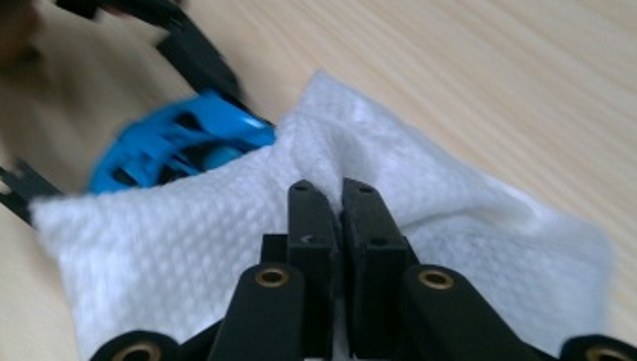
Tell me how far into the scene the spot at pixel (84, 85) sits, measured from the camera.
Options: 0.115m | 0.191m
0.191m
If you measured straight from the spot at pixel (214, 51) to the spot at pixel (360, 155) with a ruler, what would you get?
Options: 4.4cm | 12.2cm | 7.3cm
7.3cm
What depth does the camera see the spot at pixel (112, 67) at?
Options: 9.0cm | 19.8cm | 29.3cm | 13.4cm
19.8cm
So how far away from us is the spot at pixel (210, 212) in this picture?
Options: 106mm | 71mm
106mm
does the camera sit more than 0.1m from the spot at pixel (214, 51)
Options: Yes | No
Yes
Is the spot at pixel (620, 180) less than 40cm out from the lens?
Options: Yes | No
Yes
